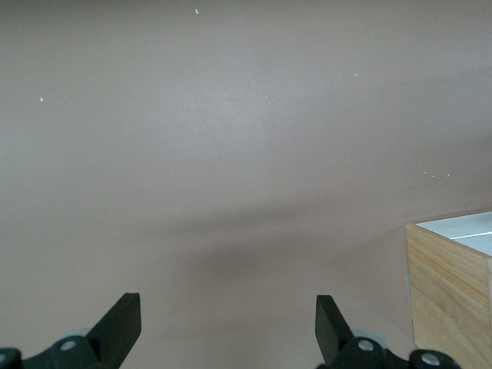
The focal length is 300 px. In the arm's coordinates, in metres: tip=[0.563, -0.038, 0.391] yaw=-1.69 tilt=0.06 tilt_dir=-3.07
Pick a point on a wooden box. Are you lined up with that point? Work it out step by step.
Wooden box: pixel (450, 250)
Going straight down, the gripper lands at: (240, 189)
Offset right in the picture ≈ 0.330 m
Offset up in the picture ≈ -0.088 m
Picture right, in the arm's axes = (cos(yaw), sin(yaw)) = (cos(-1.69), sin(-1.69)) = (-0.119, -0.993)
Picture up, in the arm's axes = (-sin(yaw), cos(yaw)) = (0.993, -0.119)
Move = offset right * picture right + offset up * picture up = 0.330 * (-0.119, -0.993) + (-0.088) * (0.993, -0.119) = (-0.127, -0.317) m
New position = tip + move = (0.563, -0.038) + (-0.127, -0.317) = (0.436, -0.355) m
Distance to move = sqrt((-0.127)^2 + (-0.317)^2) = 0.341 m
Lined up (within 0.02 m)? 0.341 >= 0.02, so no
